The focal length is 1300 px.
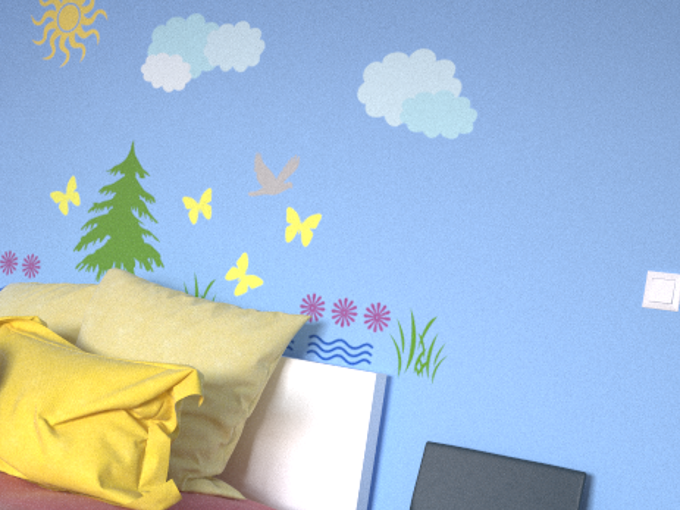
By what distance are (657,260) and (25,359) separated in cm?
143

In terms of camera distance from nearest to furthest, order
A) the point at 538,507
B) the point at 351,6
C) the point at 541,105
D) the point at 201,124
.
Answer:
1. the point at 538,507
2. the point at 541,105
3. the point at 351,6
4. the point at 201,124

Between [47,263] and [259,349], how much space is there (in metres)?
1.00

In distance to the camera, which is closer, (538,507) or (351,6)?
(538,507)

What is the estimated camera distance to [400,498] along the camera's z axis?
3129 mm

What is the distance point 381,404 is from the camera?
10.3ft

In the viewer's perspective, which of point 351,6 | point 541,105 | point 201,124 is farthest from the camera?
point 201,124

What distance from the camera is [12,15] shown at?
4.03m

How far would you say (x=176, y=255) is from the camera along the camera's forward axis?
358 centimetres

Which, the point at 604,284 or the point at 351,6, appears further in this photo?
the point at 351,6

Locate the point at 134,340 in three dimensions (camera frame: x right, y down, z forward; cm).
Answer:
(-50, 21, 314)

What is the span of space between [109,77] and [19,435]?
1337 mm

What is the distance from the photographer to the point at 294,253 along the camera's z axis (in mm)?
3375

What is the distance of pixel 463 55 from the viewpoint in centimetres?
318

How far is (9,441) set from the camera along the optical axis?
281 centimetres

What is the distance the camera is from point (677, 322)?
2.82m

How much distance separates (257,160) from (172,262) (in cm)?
38

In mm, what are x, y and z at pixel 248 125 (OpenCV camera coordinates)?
(-243, -341, 3498)

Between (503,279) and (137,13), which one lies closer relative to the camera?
(503,279)

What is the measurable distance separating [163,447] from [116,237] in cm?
105

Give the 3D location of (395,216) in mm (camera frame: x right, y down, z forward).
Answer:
(136, -92, 3226)

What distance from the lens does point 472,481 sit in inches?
117

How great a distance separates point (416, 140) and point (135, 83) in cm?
94
